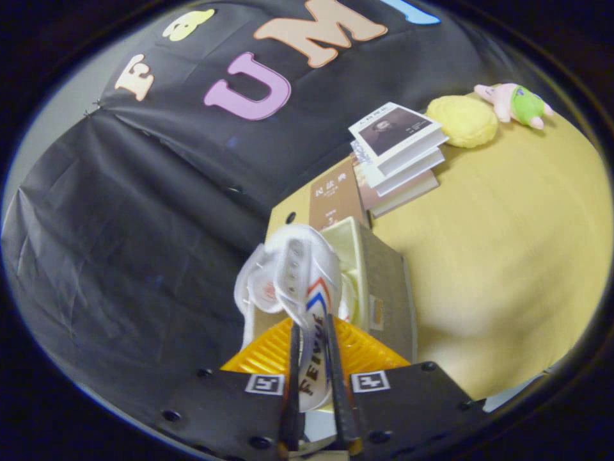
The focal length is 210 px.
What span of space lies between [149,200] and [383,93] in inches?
40.09

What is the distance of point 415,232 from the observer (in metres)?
0.36

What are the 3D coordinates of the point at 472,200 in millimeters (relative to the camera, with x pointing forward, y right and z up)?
(295, 302, 68)

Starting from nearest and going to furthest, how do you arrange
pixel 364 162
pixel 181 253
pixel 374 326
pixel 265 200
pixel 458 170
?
pixel 374 326, pixel 458 170, pixel 364 162, pixel 181 253, pixel 265 200

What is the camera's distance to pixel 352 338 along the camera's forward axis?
0.10 m

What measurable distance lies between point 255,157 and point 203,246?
48.6 centimetres

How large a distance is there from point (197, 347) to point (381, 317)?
725 millimetres

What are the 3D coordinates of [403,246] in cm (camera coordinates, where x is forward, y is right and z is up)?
(36.9, 18.4, -3.4)

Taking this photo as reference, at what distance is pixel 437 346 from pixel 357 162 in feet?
1.74

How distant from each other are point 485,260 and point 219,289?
33.44 inches

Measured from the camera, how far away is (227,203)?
2.977ft

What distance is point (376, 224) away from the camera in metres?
0.45

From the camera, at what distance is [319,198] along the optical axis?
1.967 feet

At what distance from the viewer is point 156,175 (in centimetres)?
73.8

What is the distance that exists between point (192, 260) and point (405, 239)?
753 mm

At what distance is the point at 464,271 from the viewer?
0.26 metres

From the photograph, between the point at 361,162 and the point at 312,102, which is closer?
the point at 361,162

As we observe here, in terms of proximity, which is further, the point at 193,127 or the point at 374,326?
the point at 193,127

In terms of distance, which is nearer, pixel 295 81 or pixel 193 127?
pixel 295 81

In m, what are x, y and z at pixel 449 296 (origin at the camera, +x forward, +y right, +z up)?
(0.257, 0.221, -0.116)

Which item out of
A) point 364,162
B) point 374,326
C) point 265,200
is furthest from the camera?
point 265,200

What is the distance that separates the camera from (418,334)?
0.26 meters

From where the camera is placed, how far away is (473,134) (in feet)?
0.90
